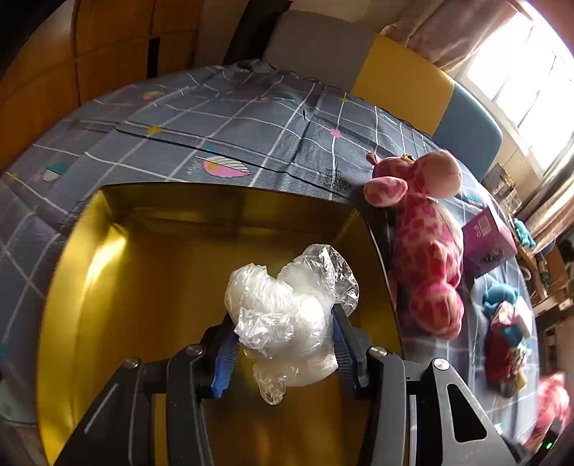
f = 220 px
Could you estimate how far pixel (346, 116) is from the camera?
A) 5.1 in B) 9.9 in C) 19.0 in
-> C)
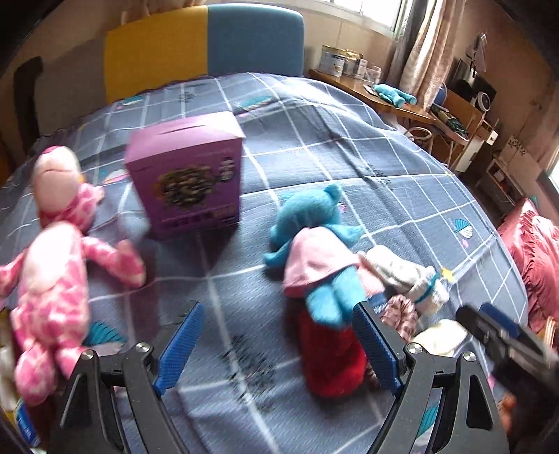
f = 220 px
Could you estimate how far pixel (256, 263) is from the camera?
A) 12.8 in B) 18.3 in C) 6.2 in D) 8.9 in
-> D)
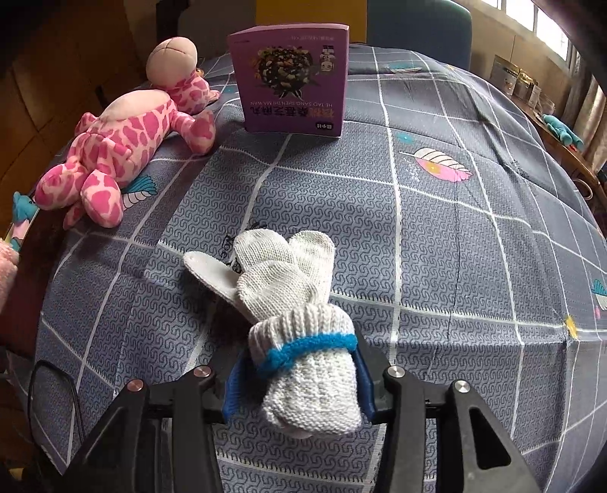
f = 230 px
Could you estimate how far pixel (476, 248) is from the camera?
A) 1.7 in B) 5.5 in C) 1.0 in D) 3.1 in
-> B)
